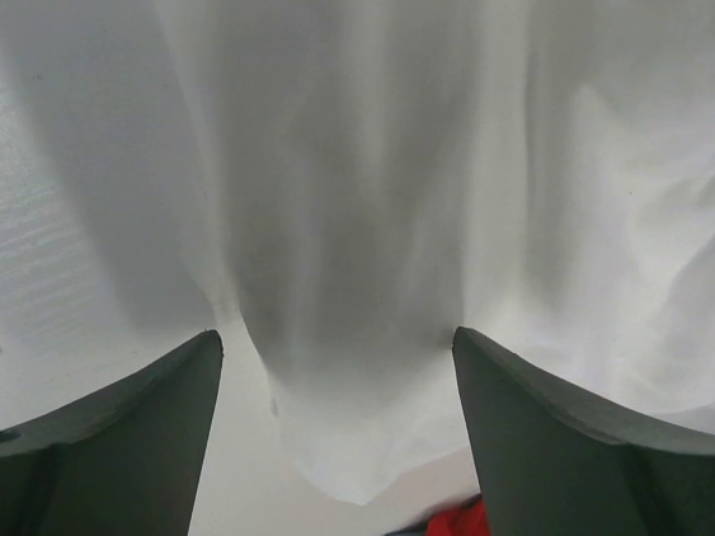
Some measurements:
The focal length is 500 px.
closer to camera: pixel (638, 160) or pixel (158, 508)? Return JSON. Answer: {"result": "pixel (158, 508)"}
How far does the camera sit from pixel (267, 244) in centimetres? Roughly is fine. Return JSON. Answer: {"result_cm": 14}
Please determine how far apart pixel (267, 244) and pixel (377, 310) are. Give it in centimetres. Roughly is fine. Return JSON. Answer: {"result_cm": 4}
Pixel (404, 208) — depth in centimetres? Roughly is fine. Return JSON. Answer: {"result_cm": 14}
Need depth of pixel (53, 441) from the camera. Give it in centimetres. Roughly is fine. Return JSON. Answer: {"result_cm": 7}
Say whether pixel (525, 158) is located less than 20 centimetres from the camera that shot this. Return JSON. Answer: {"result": true}
